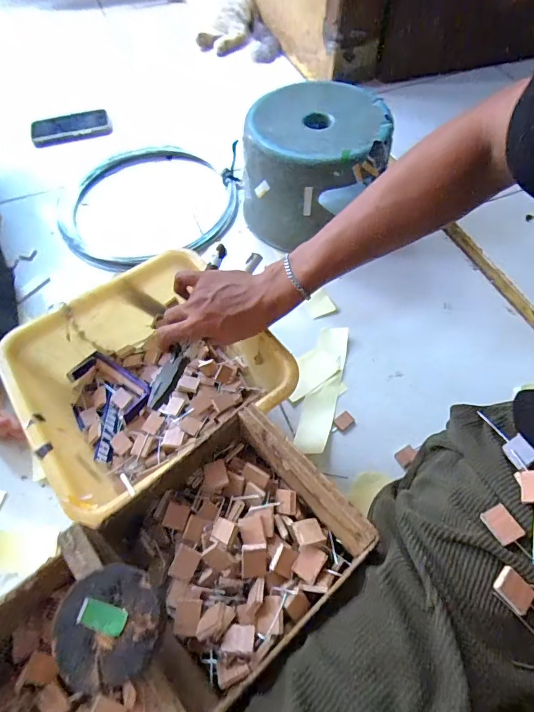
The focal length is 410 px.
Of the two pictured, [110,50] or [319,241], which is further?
[110,50]

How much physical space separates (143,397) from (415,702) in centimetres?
39.6

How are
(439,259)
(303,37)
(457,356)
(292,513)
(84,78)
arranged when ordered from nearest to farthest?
(292,513) < (457,356) < (439,259) < (303,37) < (84,78)

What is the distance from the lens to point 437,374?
0.570m

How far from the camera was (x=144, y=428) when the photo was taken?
492mm

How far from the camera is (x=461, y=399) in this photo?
54.7cm

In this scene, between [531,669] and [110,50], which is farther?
[110,50]

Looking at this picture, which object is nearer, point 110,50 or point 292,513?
point 292,513

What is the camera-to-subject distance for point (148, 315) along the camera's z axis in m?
0.568

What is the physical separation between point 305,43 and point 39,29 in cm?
72.6

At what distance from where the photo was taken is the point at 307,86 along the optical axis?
25.45 inches

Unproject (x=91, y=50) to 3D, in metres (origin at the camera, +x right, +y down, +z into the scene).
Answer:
(-0.491, -0.857, 1.147)

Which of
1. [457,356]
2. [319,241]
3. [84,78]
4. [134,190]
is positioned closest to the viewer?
[319,241]

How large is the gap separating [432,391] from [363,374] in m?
0.094

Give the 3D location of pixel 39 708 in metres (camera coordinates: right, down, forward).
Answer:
(-0.176, 0.273, 0.316)

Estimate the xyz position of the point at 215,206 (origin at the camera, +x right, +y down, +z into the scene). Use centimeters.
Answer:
(-10.4, -30.2, 82.4)

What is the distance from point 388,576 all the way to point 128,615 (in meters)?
0.174

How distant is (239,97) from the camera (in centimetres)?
109.5

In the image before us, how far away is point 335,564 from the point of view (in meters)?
0.330

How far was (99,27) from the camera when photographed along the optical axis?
111.5 cm

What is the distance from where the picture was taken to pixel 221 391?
53.1cm

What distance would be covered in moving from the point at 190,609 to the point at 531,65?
1.225 metres

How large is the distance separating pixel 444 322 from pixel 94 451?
519mm
